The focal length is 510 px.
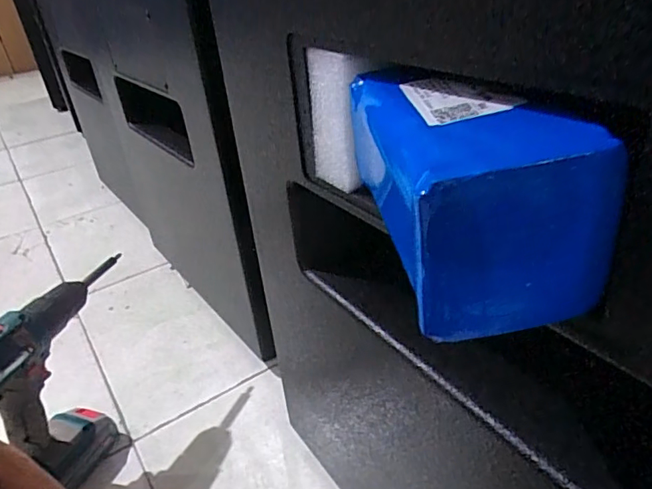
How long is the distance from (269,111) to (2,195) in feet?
4.06

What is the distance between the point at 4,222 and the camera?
1.20 m

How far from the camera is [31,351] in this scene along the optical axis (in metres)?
0.53

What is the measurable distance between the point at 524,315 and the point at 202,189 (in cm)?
50.2

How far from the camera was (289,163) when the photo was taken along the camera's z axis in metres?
0.36

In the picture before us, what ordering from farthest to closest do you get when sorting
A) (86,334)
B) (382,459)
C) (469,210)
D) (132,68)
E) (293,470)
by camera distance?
(86,334) > (132,68) > (293,470) > (382,459) > (469,210)

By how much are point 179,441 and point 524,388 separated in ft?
1.61

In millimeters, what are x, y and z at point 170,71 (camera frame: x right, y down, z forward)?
(-175, -196, 572)

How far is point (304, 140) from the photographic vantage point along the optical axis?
1.103 feet

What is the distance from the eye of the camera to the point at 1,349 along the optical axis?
0.50 m

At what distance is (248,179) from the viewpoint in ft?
1.47

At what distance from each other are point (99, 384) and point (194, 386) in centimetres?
14.4

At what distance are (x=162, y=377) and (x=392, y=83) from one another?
61.8 cm

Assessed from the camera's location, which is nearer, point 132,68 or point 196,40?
point 196,40

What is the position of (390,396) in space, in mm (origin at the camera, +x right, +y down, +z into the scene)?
(47, 110, 366)

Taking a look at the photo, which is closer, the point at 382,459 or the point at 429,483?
the point at 429,483

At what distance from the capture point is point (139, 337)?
81.0 cm

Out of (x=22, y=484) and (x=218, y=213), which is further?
(x=218, y=213)

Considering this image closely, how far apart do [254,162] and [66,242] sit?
2.700 feet

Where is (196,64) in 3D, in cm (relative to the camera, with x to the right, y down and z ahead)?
(-13.1, -18.2, 51.2)

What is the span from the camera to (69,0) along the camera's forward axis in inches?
32.69

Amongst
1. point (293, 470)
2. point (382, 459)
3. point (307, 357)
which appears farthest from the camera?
point (293, 470)

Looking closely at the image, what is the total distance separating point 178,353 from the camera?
773mm
